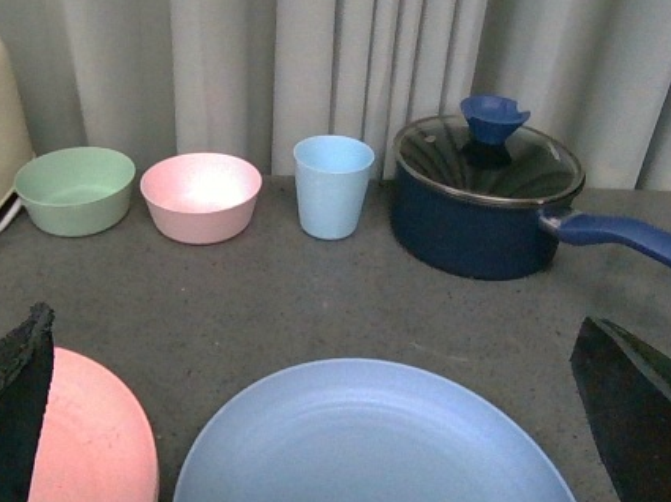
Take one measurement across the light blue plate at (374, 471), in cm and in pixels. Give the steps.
Real size ≈ 21.2 cm
Opposite edges: (185, 461), (550, 461)
Apparent size = 550 - 185 = 365 px
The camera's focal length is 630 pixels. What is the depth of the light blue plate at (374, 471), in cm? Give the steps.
Depth = focal length · real size / apparent size = 630 · 21.2 / 365 = 36.6 cm
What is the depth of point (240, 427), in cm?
39.5
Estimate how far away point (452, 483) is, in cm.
37.8
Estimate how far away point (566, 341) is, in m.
0.497
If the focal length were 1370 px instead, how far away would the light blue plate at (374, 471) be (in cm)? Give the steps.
Depth = focal length · real size / apparent size = 1370 · 21.2 / 365 = 79.6 cm
